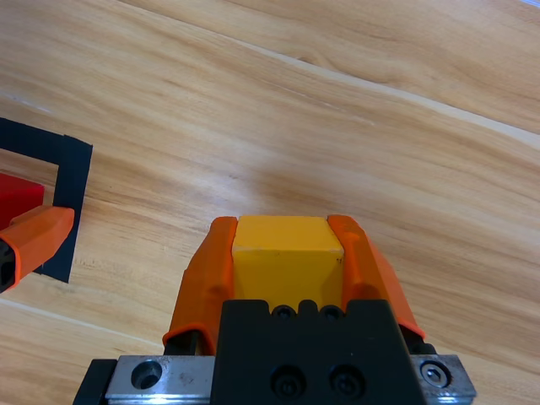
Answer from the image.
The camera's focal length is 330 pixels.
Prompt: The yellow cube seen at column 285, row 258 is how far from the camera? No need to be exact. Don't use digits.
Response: one hundred sixteen millimetres

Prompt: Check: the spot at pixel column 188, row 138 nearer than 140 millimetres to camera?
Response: no

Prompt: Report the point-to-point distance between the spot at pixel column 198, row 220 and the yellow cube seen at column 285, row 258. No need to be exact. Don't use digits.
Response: one hundred twenty millimetres

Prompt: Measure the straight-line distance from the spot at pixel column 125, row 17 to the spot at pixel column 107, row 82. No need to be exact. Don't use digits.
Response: thirty-nine millimetres

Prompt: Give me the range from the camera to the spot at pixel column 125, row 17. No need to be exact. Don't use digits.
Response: one hundred ninety-five millimetres

